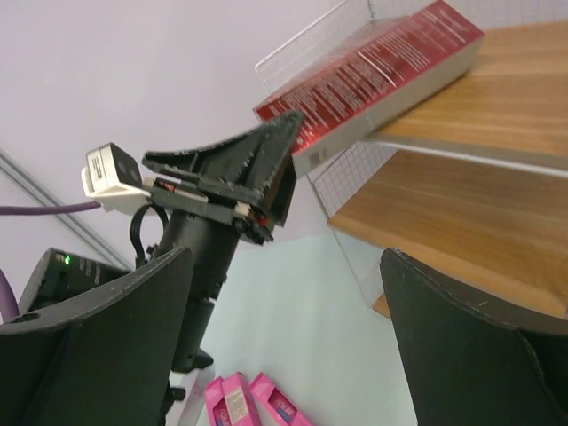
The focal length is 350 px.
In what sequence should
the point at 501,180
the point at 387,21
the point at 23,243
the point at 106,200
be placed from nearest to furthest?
1. the point at 106,200
2. the point at 387,21
3. the point at 501,180
4. the point at 23,243

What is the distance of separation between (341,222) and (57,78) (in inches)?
23.84

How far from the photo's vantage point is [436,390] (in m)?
0.094

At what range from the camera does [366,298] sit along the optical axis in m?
0.654

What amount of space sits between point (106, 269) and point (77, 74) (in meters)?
0.595

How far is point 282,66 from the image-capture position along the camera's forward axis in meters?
0.396

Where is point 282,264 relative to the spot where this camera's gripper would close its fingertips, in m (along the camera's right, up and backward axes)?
(-0.012, -0.103, -0.703)

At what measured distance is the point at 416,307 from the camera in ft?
0.354

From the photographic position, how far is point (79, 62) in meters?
0.628

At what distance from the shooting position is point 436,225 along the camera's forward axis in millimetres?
411

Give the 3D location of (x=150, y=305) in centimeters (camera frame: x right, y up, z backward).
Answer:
(-4.2, -2.8, -10.6)

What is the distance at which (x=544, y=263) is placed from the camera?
12.64 inches

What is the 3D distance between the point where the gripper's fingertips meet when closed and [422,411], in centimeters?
7.5

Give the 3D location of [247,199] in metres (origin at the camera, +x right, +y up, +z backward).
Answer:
(-0.028, 0.011, -0.236)

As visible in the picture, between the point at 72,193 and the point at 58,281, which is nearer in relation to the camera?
the point at 58,281

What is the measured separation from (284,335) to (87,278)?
0.550 metres

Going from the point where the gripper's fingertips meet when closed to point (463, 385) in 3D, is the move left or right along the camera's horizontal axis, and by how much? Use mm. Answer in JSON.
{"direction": "right", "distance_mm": 42}

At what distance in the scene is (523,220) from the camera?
1.193 feet

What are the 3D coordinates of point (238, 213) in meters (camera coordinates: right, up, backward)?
(-0.034, 0.001, -0.238)

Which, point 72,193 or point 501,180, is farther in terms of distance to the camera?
point 72,193

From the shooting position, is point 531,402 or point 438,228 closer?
point 531,402

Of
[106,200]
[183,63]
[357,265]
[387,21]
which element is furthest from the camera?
[357,265]

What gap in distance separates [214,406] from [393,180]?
497 mm

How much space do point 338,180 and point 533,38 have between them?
0.271 m

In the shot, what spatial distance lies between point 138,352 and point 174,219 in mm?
166

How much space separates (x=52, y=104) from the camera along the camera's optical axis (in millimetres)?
696

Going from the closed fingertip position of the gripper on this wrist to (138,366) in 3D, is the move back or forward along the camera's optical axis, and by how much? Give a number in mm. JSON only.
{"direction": "back", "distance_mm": 52}
